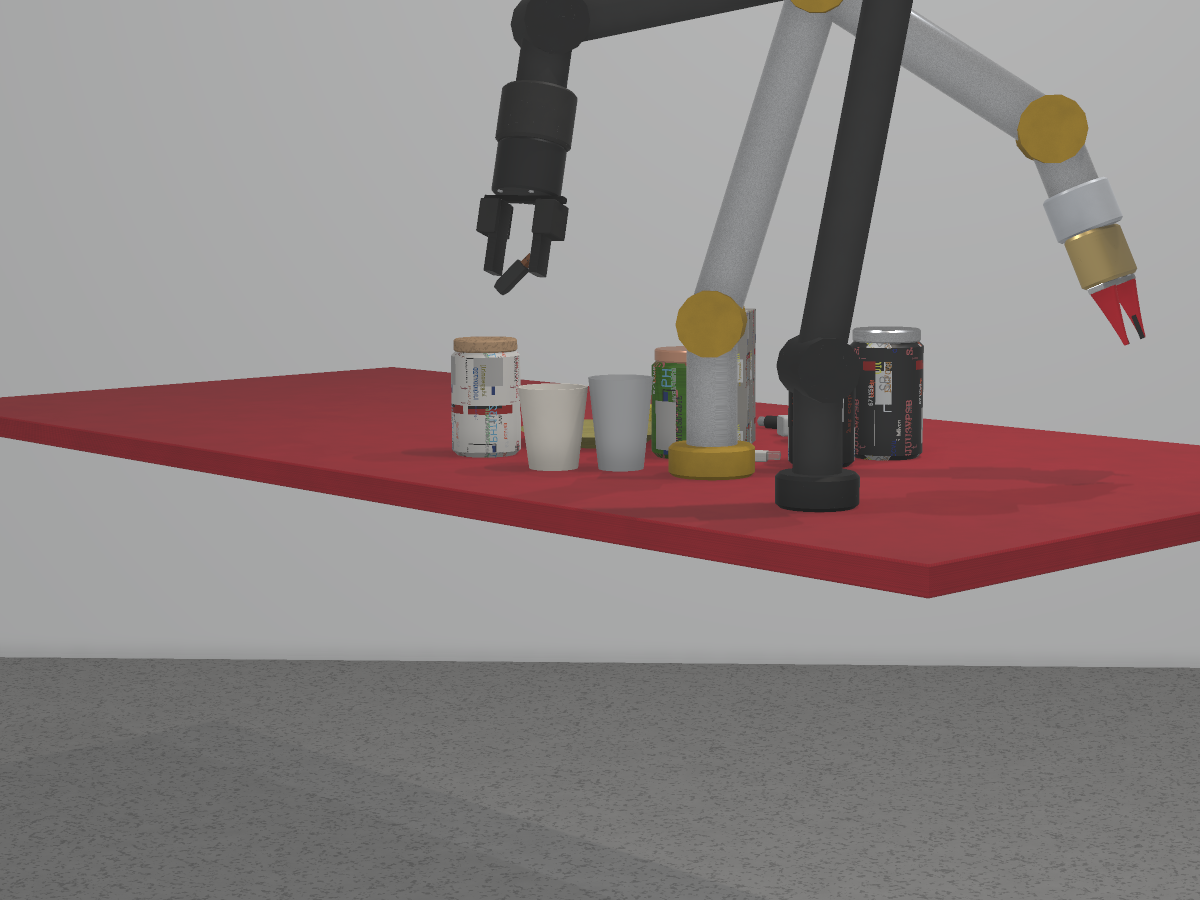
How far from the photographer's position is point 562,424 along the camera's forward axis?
2447 mm

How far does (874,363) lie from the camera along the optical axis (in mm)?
2518

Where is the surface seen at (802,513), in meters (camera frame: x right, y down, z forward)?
(0.201, 0.063, 2.135)

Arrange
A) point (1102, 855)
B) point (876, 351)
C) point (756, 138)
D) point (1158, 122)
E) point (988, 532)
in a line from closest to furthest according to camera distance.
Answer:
point (988, 532), point (756, 138), point (876, 351), point (1102, 855), point (1158, 122)

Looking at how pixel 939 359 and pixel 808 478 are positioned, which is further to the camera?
pixel 939 359

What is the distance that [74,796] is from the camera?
4034mm

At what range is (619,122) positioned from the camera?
497.3 centimetres

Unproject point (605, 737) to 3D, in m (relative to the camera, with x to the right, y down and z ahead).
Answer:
(0.011, 0.593, 4.441)

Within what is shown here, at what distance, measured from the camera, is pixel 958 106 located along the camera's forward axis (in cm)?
491.8

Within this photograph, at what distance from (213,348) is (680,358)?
9.053 feet

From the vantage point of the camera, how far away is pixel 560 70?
2.09 metres

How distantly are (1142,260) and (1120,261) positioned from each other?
2703 millimetres

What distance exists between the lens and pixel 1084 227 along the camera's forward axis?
7.587 ft

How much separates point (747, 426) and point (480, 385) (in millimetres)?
337

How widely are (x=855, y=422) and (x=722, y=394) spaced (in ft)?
0.77

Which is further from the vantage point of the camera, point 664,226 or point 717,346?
point 664,226

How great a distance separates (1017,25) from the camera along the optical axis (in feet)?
16.04
